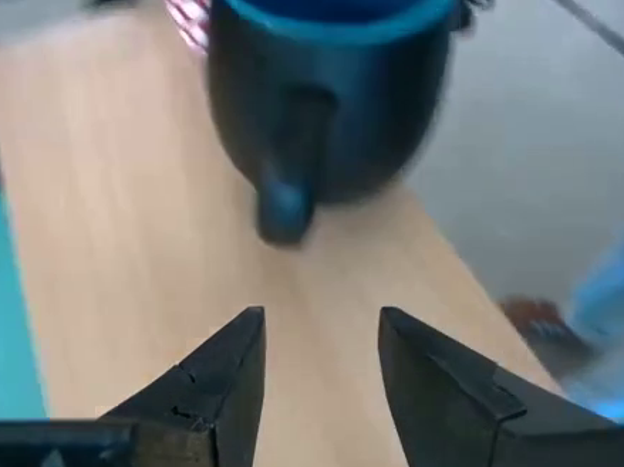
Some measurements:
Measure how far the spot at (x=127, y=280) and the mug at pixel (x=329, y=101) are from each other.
It's about 4.9 inches.
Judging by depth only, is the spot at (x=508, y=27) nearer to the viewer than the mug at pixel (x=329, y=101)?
Nope.
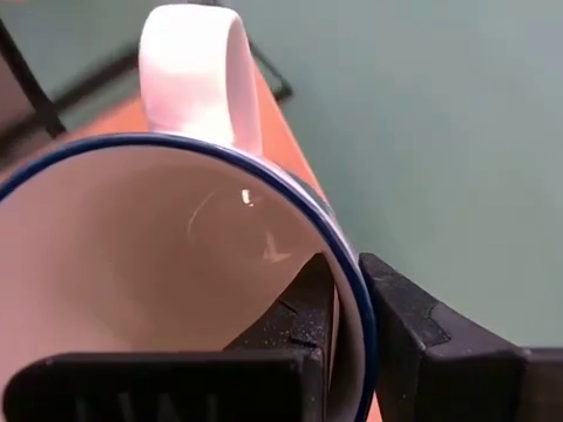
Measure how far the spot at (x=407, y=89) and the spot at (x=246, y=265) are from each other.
It's about 10.1 inches.
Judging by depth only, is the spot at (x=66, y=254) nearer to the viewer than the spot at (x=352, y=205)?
Yep.
